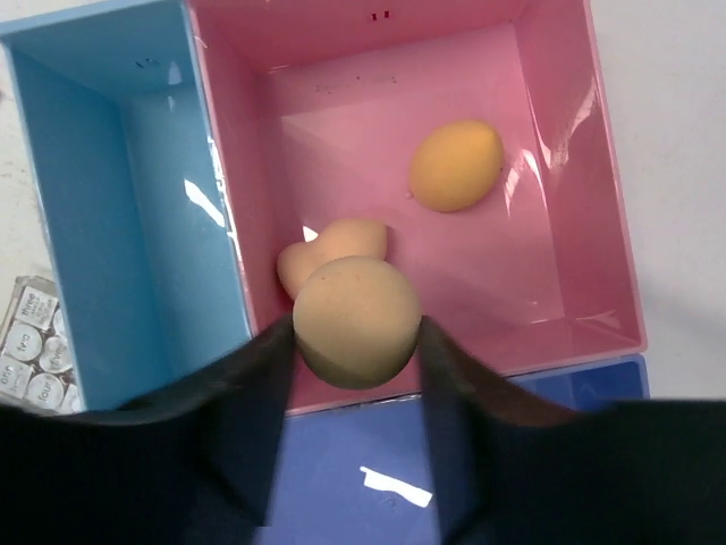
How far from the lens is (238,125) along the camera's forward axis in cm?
19.5

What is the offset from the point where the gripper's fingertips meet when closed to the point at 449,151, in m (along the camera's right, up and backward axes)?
(0.040, 0.071, -0.048)

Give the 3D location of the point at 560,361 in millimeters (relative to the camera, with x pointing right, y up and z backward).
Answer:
(71, -35, -169)

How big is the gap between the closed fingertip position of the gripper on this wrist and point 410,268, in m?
0.094

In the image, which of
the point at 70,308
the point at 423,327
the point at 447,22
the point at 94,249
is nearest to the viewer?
the point at 423,327

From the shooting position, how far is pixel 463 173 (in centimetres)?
19.8

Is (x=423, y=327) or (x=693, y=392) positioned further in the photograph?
(x=693, y=392)

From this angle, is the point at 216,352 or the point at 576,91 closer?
the point at 576,91

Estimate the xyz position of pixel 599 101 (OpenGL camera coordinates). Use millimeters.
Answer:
(84, 62, -165)

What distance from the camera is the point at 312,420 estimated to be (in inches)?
9.60

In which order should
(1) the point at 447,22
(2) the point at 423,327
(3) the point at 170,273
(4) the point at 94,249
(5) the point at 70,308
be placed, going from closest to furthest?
(2) the point at 423,327, (5) the point at 70,308, (4) the point at 94,249, (1) the point at 447,22, (3) the point at 170,273

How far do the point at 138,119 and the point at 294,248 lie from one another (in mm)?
116

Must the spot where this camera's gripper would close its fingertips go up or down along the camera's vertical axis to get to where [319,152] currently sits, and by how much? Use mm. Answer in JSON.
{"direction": "up", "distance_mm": 81}

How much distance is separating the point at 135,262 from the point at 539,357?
0.650ft

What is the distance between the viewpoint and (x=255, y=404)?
97 mm

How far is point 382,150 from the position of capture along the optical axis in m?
0.235

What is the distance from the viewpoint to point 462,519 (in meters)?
0.074

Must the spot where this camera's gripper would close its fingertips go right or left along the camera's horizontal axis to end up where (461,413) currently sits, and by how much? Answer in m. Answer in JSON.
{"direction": "right", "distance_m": 0.020}

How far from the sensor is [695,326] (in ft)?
0.785

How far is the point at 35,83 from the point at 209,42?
7.4 centimetres

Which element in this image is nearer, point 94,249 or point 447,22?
point 94,249

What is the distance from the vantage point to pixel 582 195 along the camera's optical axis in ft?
0.638

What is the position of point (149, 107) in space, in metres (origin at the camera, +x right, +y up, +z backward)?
(-0.120, 0.086, -0.236)

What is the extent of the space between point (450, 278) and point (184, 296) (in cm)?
14.4

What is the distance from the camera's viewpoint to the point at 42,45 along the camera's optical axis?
6.89 inches

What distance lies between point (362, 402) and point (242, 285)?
6.5 cm

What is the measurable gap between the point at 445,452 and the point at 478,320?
0.513ft
